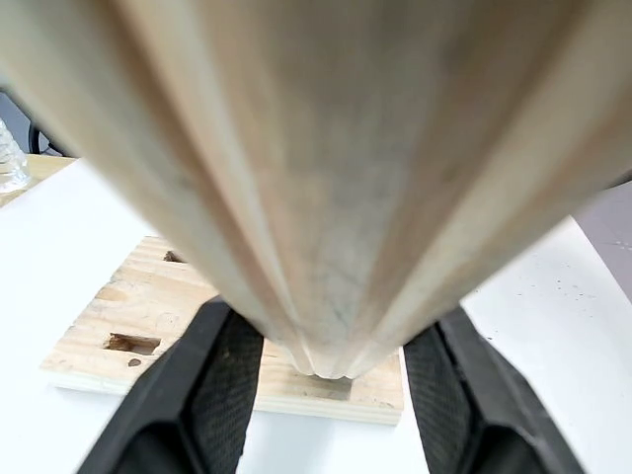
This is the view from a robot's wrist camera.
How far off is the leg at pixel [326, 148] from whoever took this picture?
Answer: 0.036 m.
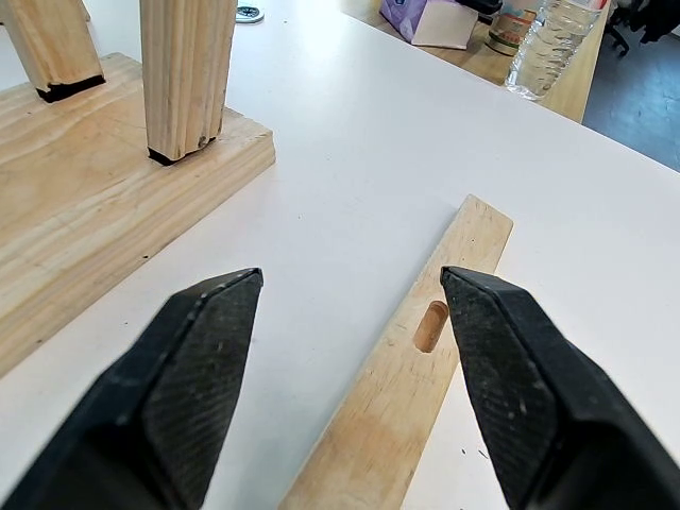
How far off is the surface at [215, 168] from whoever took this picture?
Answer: 0.189 m.
